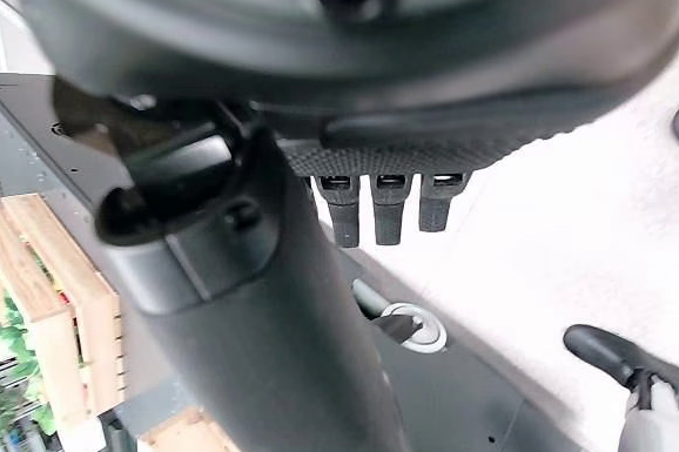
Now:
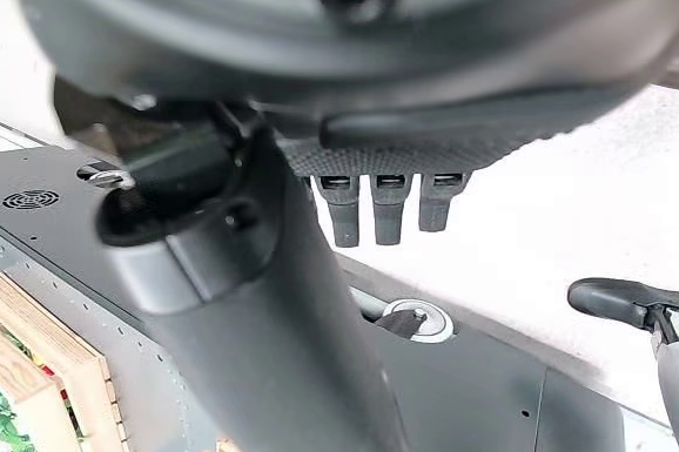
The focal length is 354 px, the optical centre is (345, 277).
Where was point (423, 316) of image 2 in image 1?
[419, 324]
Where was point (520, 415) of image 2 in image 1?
[486, 440]
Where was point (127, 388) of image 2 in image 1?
[133, 327]
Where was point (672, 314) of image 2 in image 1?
[655, 382]
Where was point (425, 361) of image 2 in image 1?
[411, 368]
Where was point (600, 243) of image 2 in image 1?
[605, 297]
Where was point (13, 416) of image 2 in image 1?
[25, 331]
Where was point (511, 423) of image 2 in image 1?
[475, 446]
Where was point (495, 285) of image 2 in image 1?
[495, 312]
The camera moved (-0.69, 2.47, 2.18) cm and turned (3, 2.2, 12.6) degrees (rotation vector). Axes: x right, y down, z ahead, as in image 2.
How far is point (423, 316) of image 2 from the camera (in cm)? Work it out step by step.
In image 1: (419, 324)
Lens distortion: small
Without the rotation = (419, 324) rotated by (-3, -2.2, -12.6) degrees = (416, 327)
Disparity in y = 327 - 316 = 11 px
Pixels from centre = 327 - 277 = 50 px
Depth = (focal length * move down - pixels from centre * move ahead) / disparity = (354 * 2.47 - 50 * 2.18) / 11 = (874.38 - 109) / 11 = 765.38 / 11 = 69.6 cm
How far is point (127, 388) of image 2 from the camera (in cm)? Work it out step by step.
In image 1: (133, 327)
Lens distortion: small
Without the rotation = (133, 327) rotated by (-3, -2.2, -12.6) degrees = (130, 396)
Disparity in y = 396 - 388 = 8 px, too small to triangulate
Depth by eye ≈ 64.3 cm
